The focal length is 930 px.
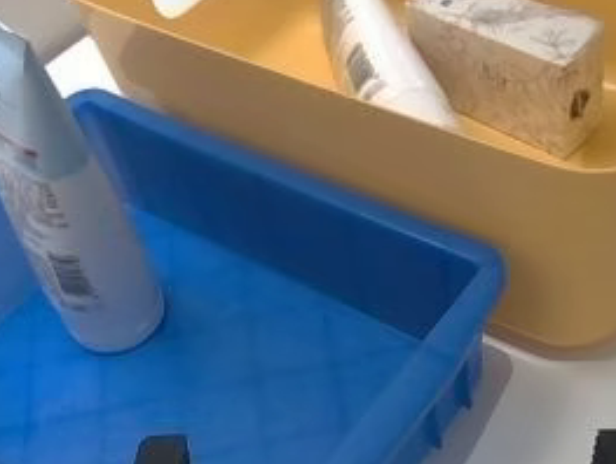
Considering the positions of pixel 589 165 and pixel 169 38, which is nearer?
pixel 169 38

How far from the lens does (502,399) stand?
37.8cm

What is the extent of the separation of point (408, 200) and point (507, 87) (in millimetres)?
108

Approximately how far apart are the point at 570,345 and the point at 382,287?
0.082 meters

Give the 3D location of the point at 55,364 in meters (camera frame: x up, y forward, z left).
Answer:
(-0.062, 0.432, 0.118)

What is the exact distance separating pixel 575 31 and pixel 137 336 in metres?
0.238

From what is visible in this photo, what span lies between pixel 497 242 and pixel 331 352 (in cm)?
9.8

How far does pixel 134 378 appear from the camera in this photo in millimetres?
417

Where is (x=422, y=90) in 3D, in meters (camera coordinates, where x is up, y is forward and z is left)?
(0.061, 0.412, -0.051)

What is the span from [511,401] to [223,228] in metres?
0.160

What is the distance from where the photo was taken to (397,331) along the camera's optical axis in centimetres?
40.8

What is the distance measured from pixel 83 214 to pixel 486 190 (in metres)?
0.153

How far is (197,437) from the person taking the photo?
1.272ft

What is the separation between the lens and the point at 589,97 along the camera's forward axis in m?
0.441

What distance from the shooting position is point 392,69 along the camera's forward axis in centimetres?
42.7

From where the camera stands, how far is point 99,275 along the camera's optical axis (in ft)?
1.276

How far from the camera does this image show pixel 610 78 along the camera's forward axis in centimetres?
49.1

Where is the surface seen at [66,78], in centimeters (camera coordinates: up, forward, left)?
(8.9, 57.4, 14.3)

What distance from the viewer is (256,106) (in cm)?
37.7
